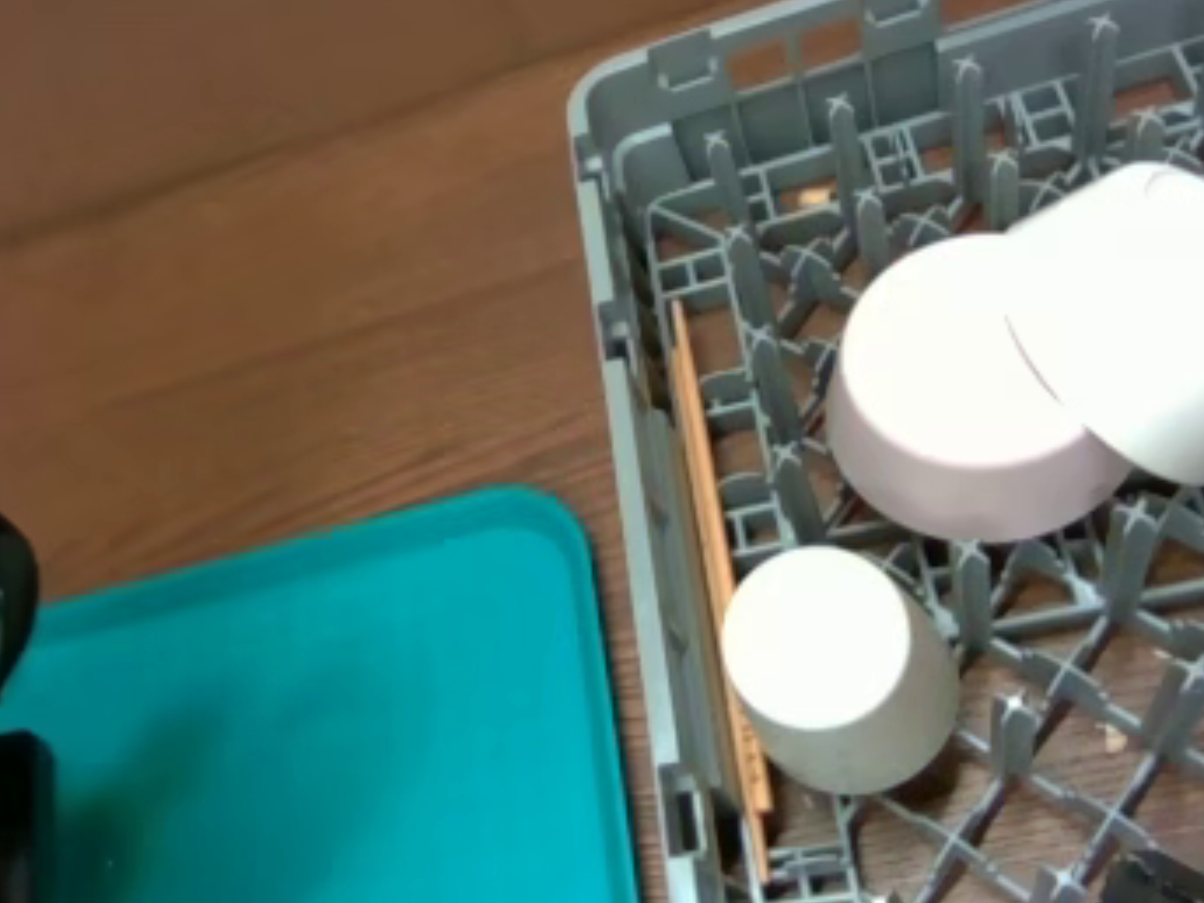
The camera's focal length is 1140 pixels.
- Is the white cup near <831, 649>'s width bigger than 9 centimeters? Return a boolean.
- False
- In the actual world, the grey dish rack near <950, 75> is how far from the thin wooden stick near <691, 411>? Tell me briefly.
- roughly 19.9 centimeters
